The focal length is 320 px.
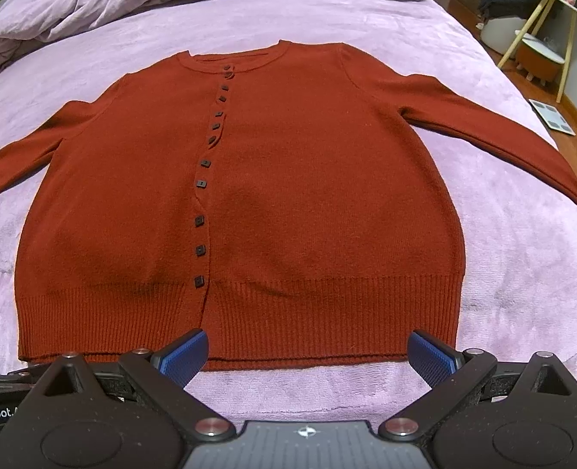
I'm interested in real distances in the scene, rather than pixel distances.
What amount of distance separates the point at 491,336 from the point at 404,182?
17.5 centimetres

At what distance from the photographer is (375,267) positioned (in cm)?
26.4

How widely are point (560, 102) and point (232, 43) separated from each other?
220.1cm

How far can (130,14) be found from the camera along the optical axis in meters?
0.76

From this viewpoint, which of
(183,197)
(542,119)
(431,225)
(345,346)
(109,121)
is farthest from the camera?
(542,119)

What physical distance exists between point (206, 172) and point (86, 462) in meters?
0.32

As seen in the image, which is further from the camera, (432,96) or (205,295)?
(432,96)

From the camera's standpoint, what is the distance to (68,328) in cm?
24.2

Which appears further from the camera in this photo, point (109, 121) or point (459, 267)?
point (109, 121)

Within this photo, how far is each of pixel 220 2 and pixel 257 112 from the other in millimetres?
638

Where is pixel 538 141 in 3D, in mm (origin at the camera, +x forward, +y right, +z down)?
(373, 388, -157)

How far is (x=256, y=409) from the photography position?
0.735 ft

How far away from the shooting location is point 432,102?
406mm

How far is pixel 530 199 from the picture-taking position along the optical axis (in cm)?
31.0

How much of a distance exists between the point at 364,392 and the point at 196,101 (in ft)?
1.34

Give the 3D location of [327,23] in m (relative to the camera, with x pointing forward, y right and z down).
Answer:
(0.591, 0.078, -0.466)

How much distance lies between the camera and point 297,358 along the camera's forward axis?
0.781 feet

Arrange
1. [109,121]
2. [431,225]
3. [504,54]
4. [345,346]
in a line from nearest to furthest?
[345,346]
[431,225]
[109,121]
[504,54]

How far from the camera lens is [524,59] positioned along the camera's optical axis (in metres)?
1.44

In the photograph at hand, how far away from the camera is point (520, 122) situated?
1.338 ft

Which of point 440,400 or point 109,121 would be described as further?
point 109,121

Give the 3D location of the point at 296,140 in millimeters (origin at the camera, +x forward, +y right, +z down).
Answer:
(354, 8, -107)

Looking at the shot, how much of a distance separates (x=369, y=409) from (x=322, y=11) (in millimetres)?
806
